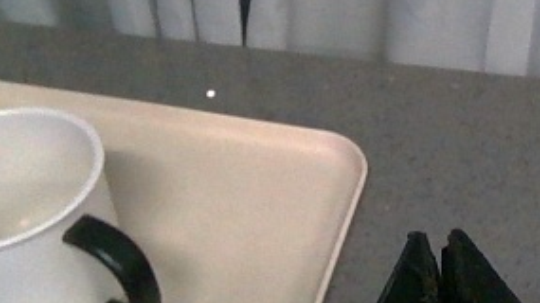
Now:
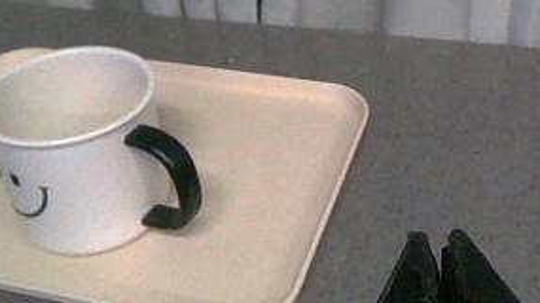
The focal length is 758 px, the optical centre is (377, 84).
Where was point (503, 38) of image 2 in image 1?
[523, 69]
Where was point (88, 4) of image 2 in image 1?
[51, 20]
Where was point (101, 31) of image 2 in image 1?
[64, 53]
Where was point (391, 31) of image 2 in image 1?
[394, 57]
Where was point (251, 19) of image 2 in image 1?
[234, 41]
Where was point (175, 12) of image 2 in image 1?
[149, 31]
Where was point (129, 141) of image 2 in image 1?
[69, 239]
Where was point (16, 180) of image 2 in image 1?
out of view
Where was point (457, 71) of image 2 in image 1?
[470, 109]
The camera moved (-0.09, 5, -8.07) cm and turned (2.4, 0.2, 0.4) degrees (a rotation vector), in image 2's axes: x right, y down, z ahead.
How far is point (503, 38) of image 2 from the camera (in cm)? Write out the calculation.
Match in image 1: (523, 69)
Lens distortion: small
With the camera's turn undone = (523, 69) rotated by (-2.4, -0.2, -0.4) degrees = (520, 100)
Shift in y = 100 - 38 = 62 px
Pixels from centre = 100 - 84 = 16 px
Depth = (focal length * move down - pixels from centre * move ahead) / shift = (758 * 5 - 16 * (-8.07)) / 62 = (3790 - (-129.12)) / 62 = 3919.12 / 62 = 63.2 cm
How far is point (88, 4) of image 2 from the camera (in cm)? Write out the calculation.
Match in image 1: (51, 20)
Lens distortion: small
With the camera's turn undone = (51, 20) rotated by (-2.4, -0.2, -0.4) degrees = (48, 54)
Shift in y = 54 - 4 = 50 px
Pixels from centre = 54 - 84 = -30 px
Depth = (focal length * move down - pixels from centre * move ahead) / shift = (758 * 5 - (-30) * (-8.07)) / 50 = (3790 - 242.1) / 50 = 3547.9 / 50 = 71.0 cm
